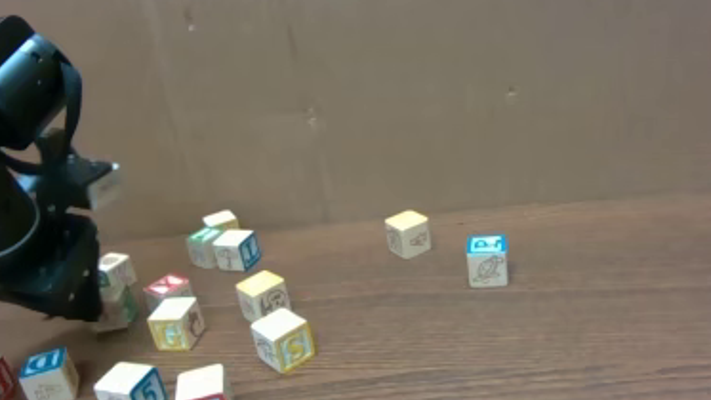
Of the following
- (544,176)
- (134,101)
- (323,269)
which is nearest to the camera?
(323,269)

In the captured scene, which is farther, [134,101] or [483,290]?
[134,101]

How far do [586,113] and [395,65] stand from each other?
17.9cm

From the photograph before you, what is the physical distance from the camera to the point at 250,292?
0.48 meters

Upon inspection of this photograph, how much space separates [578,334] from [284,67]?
0.36 metres

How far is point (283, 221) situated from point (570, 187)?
11.72 inches

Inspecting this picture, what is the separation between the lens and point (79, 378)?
45.9cm

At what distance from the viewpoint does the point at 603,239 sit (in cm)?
52.8

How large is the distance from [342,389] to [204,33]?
0.38m

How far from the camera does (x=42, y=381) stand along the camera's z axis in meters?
0.42

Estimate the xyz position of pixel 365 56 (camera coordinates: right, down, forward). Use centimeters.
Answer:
(0.8, -13.4, 58.7)

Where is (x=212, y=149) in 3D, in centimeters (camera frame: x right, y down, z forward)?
(-15.2, -5.3, 65.5)

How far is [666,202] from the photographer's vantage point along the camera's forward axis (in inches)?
22.45

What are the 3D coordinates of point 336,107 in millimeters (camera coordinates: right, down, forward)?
(-19, -90, 613)

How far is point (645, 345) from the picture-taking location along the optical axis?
0.39 m

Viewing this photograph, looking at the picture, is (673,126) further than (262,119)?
No

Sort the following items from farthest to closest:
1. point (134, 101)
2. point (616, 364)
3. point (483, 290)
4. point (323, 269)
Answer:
1. point (134, 101)
2. point (323, 269)
3. point (483, 290)
4. point (616, 364)

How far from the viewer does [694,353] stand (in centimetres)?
37.6

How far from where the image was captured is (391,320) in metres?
0.46

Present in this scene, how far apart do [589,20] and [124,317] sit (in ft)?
1.55

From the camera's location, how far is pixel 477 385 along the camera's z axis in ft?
1.25

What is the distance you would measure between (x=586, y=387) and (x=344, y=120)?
34.9cm

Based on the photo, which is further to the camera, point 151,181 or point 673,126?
point 151,181
